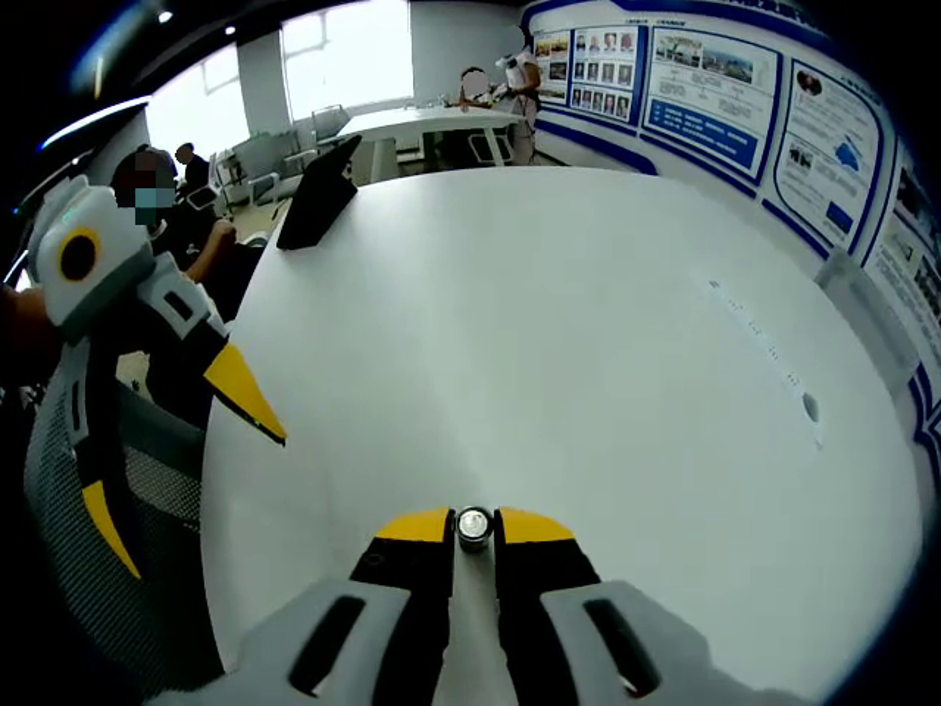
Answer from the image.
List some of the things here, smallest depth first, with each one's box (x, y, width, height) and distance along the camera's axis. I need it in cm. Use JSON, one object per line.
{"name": "white desk", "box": [203, 168, 717, 529], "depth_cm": 23.3}
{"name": "black tablet", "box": [276, 135, 86, 115], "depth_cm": 39.2}
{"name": "white desk", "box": [337, 107, 185, 75], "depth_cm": 135.4}
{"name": "gray office chair", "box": [468, 131, 45, 34], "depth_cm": 187.2}
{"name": "gray office chair", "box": [312, 104, 39, 45], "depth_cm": 265.0}

